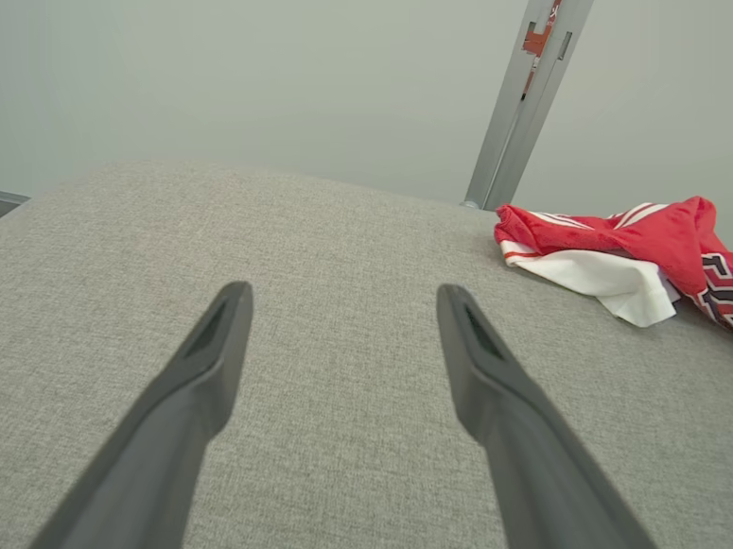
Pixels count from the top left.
Seen from the camera, point 178,145 lies at a depth of 0.74 meters.
The camera depth at point 520,539 is 0.07 meters.
Ranking point 148,40 and point 203,266 by depth, the farther comes out as point 148,40.
The distance from the camera to point 401,68 is 0.65 meters.
